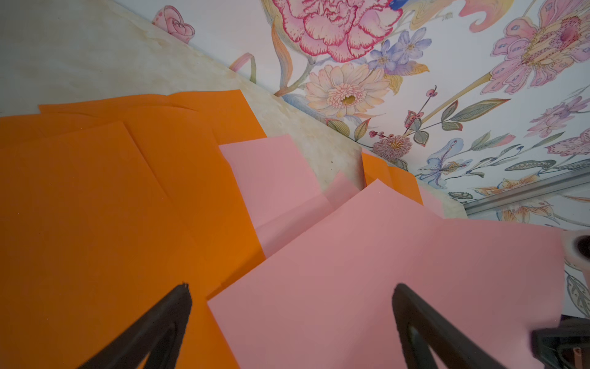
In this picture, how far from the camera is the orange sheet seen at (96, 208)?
About 163 millimeters
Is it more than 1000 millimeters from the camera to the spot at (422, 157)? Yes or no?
No
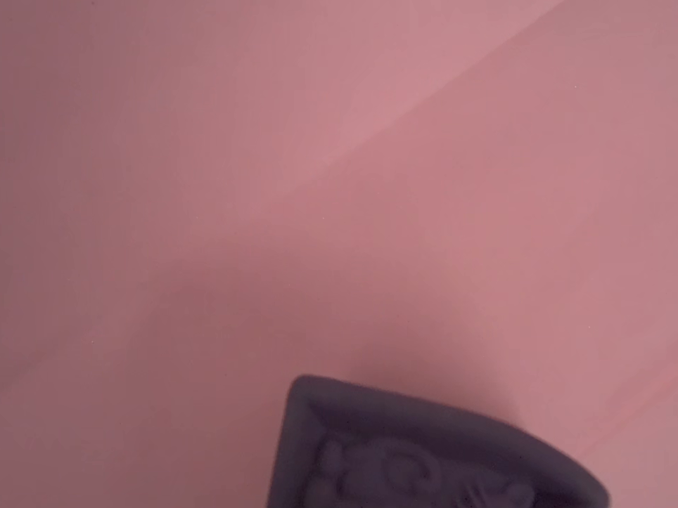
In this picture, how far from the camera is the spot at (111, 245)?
About 138 millimeters
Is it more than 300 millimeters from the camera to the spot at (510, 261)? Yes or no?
No
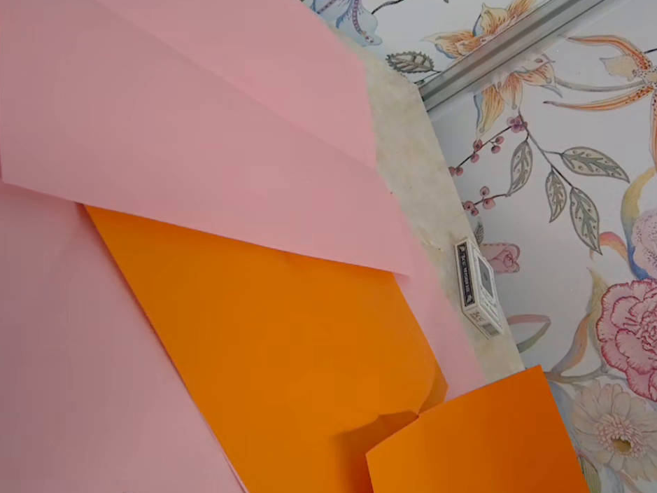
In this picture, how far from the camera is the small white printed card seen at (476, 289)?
About 484 millimeters
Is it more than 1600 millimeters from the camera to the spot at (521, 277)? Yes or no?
No
